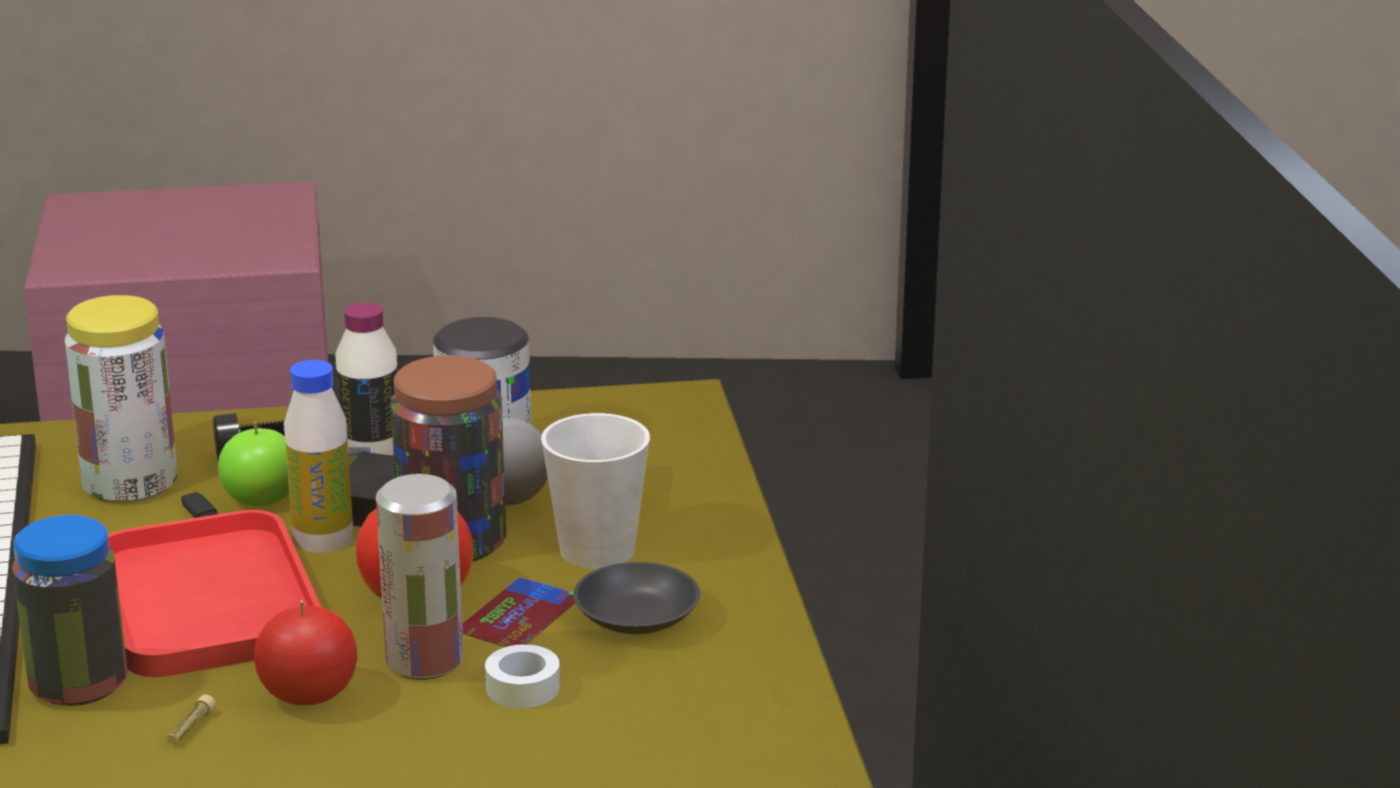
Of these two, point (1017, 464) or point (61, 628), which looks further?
point (1017, 464)

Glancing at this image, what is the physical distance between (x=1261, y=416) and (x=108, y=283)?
2093 millimetres

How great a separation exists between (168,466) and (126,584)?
0.148 metres

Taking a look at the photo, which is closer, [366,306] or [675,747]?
[675,747]

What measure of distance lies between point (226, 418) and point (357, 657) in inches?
14.58

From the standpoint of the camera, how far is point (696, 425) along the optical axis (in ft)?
6.684

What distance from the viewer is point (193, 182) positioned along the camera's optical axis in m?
4.235

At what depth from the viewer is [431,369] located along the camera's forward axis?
180.8cm

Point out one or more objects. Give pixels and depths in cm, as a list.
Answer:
- tray (204, 589): 178.8 cm
- can (420, 576): 164.6 cm

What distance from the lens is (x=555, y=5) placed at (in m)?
4.089

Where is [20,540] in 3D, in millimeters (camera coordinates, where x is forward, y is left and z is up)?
(1623, 444, -96)

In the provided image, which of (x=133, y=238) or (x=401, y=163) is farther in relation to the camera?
(x=401, y=163)

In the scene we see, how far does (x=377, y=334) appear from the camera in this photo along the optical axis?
76.73 inches

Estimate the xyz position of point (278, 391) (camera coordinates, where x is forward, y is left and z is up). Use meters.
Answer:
(3.277, 0.556, 0.003)

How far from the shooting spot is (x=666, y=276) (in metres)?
4.295

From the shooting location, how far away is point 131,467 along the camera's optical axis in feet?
6.213

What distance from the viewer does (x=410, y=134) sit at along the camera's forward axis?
4190 mm

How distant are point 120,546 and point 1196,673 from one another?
2.625 feet
